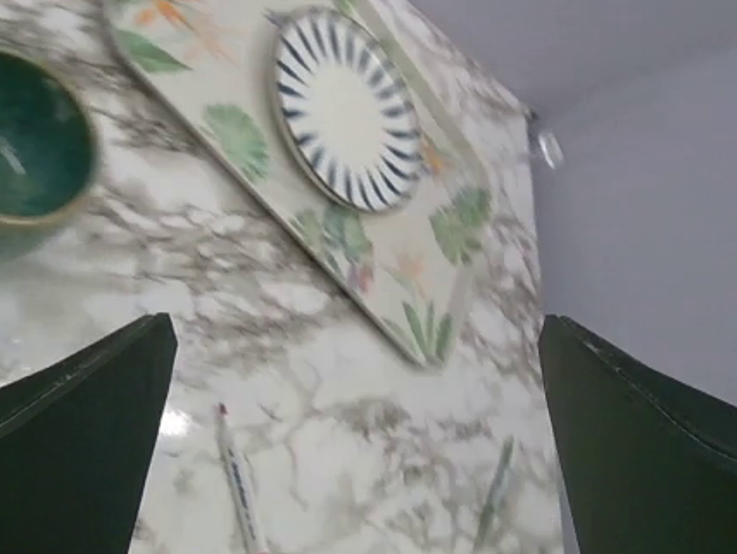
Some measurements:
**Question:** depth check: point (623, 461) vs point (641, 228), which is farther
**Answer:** Point (641, 228).

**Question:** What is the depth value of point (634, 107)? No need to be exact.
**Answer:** 95cm.

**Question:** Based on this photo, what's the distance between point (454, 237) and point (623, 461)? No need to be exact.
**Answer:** 66cm.

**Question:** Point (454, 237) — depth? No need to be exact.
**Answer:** 76cm.

